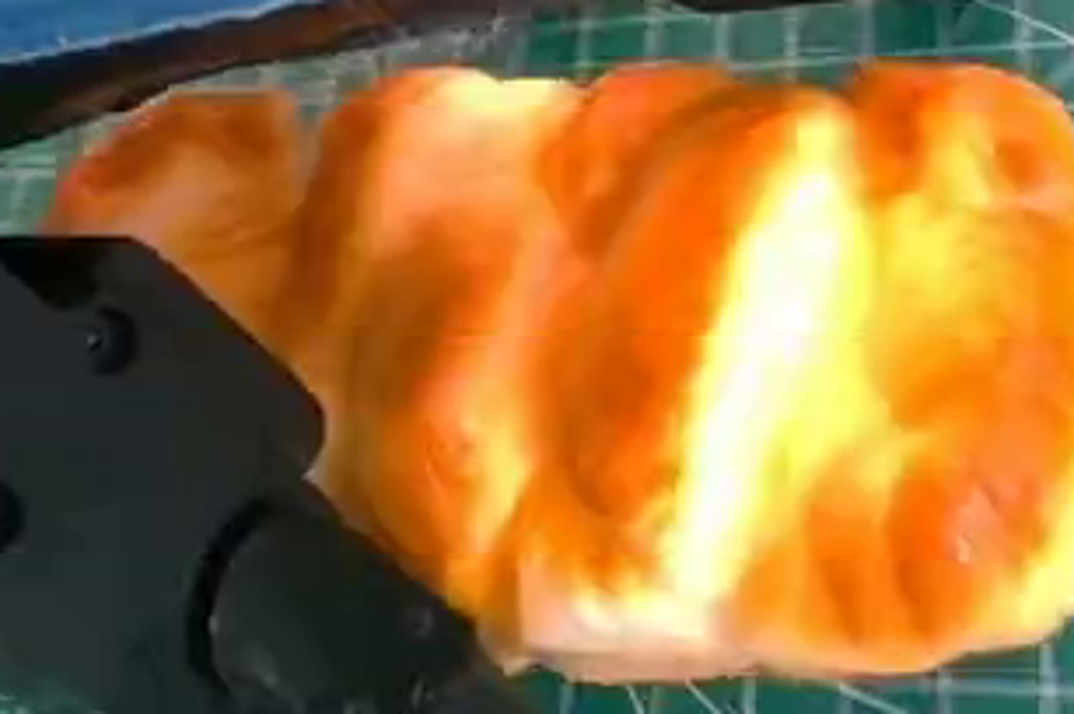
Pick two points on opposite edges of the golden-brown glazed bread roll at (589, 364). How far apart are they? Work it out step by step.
Actual size: about 5.4 cm
Endpoints: (582, 87), (597, 678)
Size in the image = sqrt((597 - 582)^2 + (678 - 87)^2) = 591 px
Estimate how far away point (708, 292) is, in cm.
11.1
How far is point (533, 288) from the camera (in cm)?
12.1
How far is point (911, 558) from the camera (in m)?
0.106
